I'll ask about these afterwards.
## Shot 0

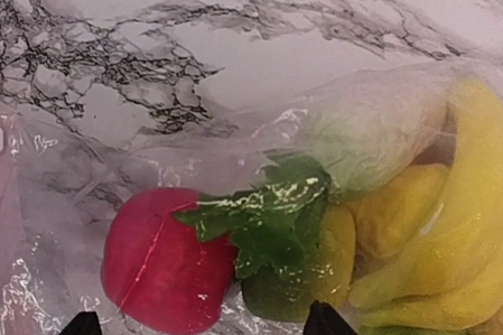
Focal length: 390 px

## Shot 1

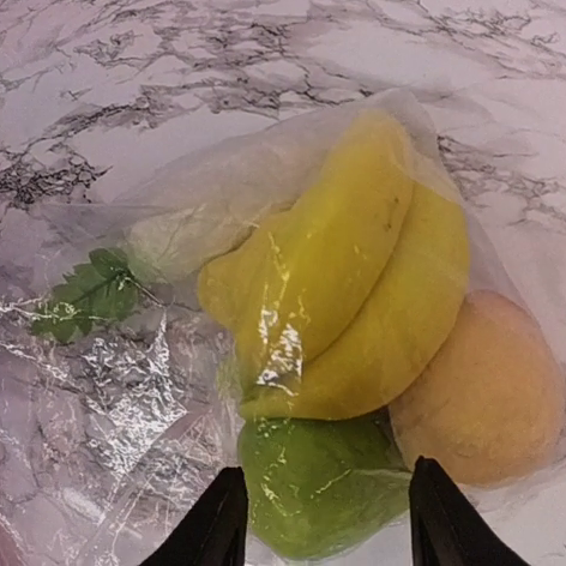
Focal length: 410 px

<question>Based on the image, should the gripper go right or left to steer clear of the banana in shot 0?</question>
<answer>Left</answer>
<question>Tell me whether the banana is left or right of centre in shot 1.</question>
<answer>Right</answer>
